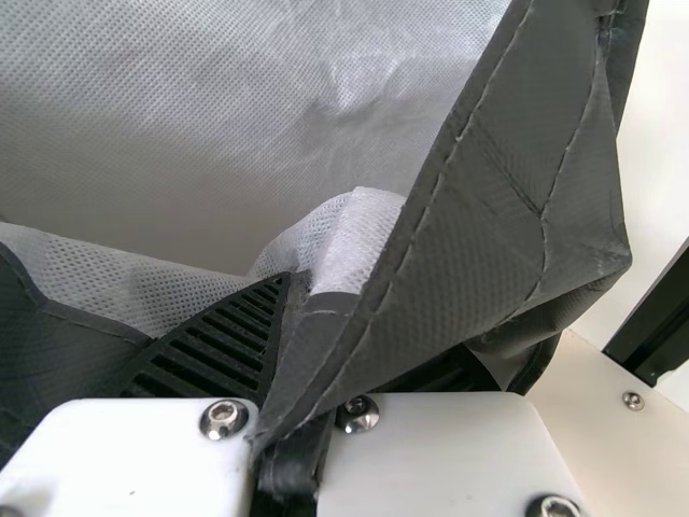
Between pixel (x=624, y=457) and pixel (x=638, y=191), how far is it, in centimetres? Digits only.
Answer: 18.4
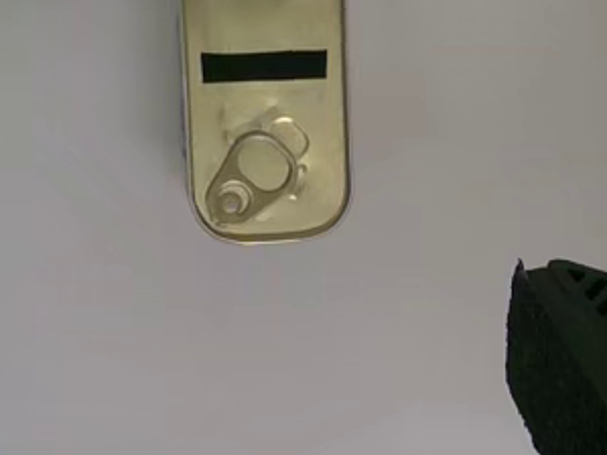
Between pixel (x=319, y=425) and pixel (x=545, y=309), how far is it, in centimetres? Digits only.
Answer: 24.1
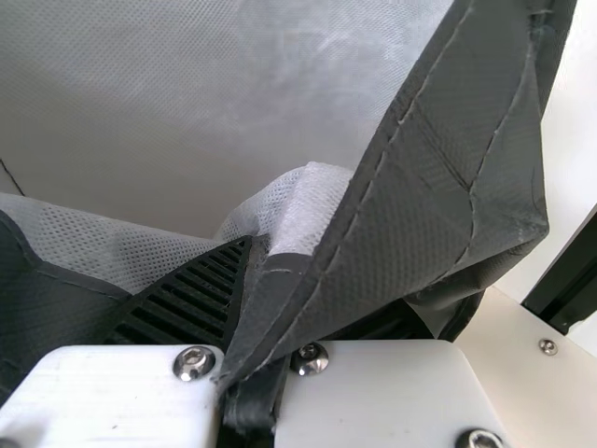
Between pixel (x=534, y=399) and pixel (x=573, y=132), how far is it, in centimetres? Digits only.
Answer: 20.7
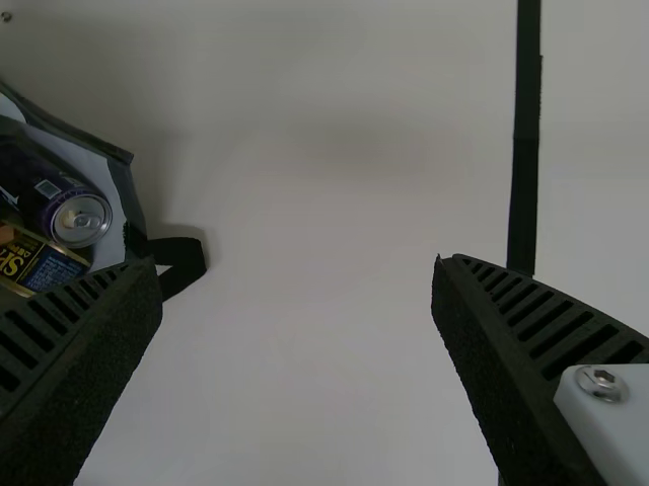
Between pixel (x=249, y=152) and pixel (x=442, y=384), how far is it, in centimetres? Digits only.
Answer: 25.6
